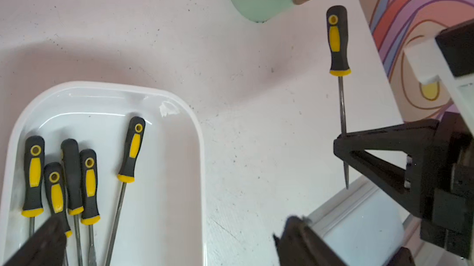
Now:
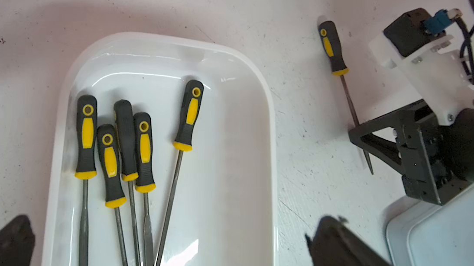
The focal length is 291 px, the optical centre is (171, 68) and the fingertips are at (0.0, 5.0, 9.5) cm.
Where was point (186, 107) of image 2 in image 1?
[129, 142]
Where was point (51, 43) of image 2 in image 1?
[0, 87]
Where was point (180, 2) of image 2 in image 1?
[124, 46]
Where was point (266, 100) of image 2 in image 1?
[197, 135]
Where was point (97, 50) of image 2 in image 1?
[46, 98]
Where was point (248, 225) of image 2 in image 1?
[184, 247]
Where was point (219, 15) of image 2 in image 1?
[160, 56]
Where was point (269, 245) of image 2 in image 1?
[199, 264]
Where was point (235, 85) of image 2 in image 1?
[174, 120]
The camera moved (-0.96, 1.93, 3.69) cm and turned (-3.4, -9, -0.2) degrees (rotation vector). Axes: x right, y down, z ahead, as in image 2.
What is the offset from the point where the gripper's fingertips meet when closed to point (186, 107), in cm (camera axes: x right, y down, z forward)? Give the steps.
Same point in image 1: (129, 142)
Lens distortion: small, but non-square pixels can throw off triangulation
Depth by eye ≈ 26.7 cm
Right of the camera ≈ 1.3 cm
Down from the camera ≈ 3.3 cm
From the fingertips = (right, down, depth) - fingertips = (1.3, 3.3, 26.7) - (0.0, 5.0, 9.5) = (1.3, -1.7, 17.2) cm
Between the fingers? no
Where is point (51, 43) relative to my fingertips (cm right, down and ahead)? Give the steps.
Same point in image 1: (0, 87)
Lens distortion: small, but non-square pixels can throw off triangulation
Depth by eye ≈ 25.0 cm
Right of the camera = (x - centre x) · depth / focal length = (51 - 171) · 25.0 / 291 = -10.3 cm
Down from the camera = (y - centre y) · depth / focal length = (43 - 68) · 25.0 / 291 = -2.1 cm
From the fingertips = (right, down, depth) - fingertips = (-10.3, -2.1, 25.0) - (0.0, 5.0, 9.5) = (-10.3, -7.1, 15.5) cm
Between the fingers? no
